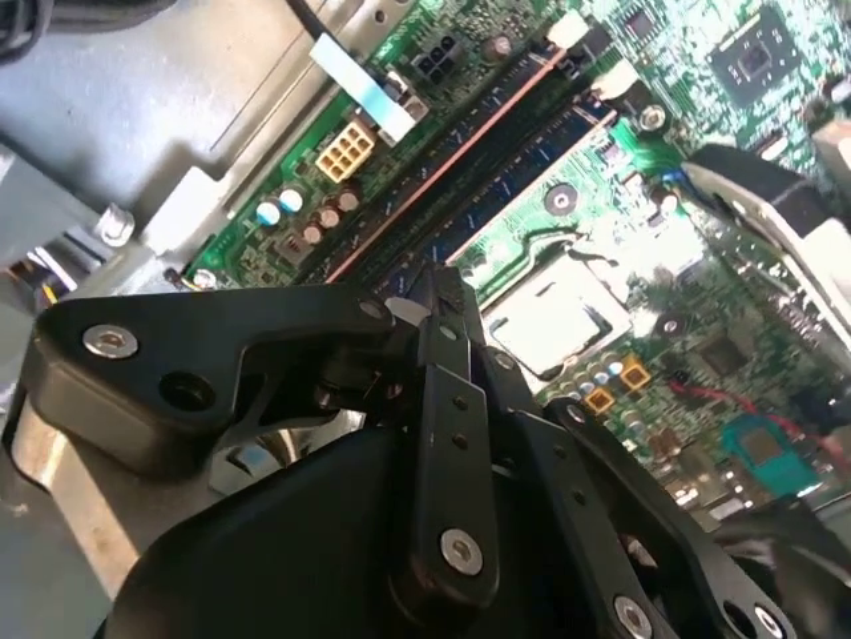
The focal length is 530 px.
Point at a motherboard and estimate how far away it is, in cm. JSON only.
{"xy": [640, 306], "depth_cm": 21.4}
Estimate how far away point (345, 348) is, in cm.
10.4
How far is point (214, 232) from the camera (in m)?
0.203
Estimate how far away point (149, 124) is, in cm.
19.2
